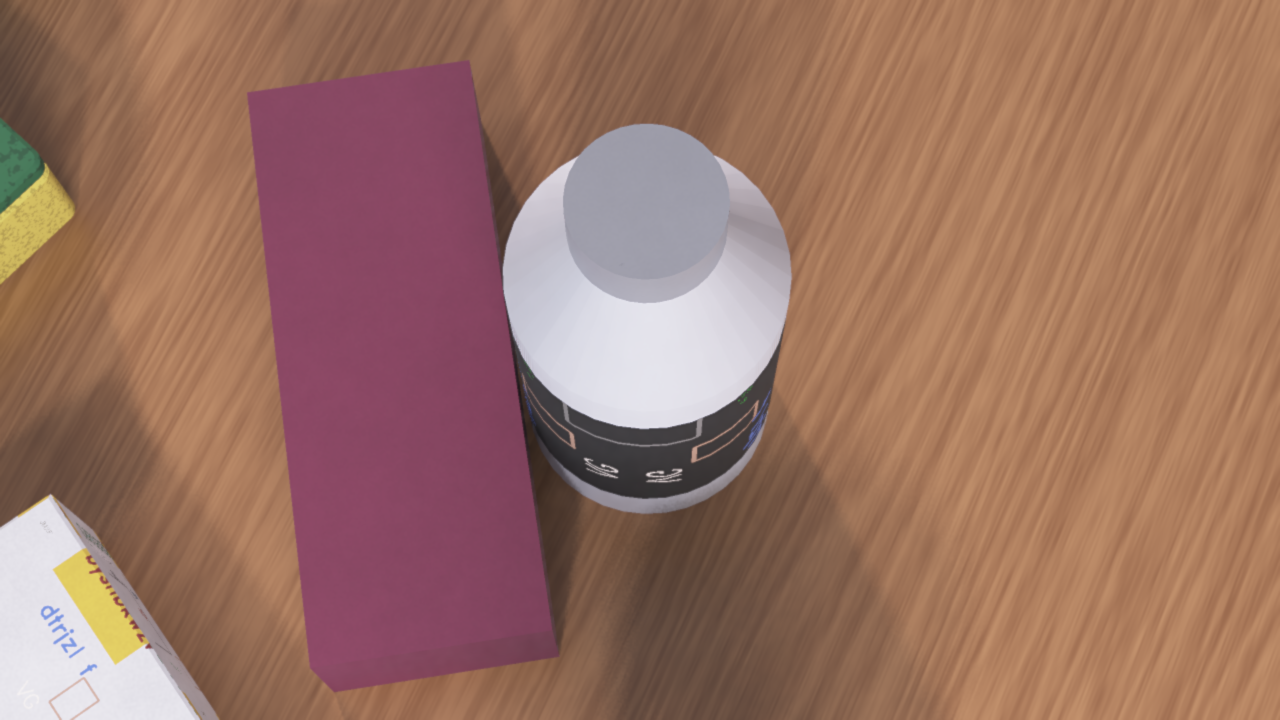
- Report the depth value at the spot at pixel (1079, 686). [cm] Answer in JSON.
- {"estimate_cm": 46.9}
- How much more remote from the camera is the spot at pixel (885, 219) than the bottle at pixel (647, 318) (cm)? Answer in JSON.
- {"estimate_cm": 11.9}
- Which is farther out, the spot at pixel (544, 147) or the spot at pixel (481, 586)? Answer in JSON.
- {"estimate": "spot at pixel (544, 147)"}
- The block at pixel (398, 380) is less than 110 cm from camera, true? Answer in JSON.
- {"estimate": true}
- Depth estimate for the spot at pixel (1010, 312), please. [cm] Answer in JSON.
- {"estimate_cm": 49.6}
- Give me the range from the camera to the spot at pixel (1132, 669). [cm] Answer in JSON.
- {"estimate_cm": 47.0}
- the depth at the spot at pixel (641, 158) (cm)? Answer in JSON.
- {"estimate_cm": 37.3}
